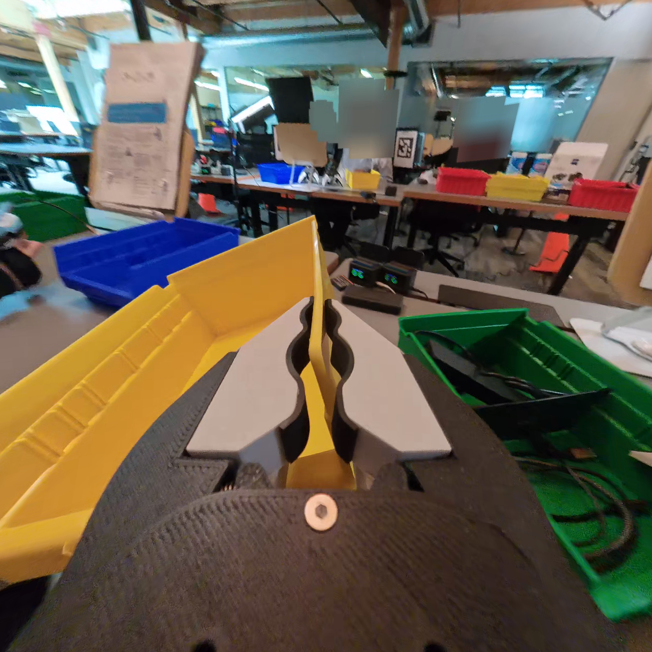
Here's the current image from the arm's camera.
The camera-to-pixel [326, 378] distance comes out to 116 millimeters.
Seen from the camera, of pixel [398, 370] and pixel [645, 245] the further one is pixel [645, 245].
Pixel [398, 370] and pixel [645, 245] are 538 millimeters apart.
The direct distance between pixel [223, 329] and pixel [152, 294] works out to 102 millimeters.
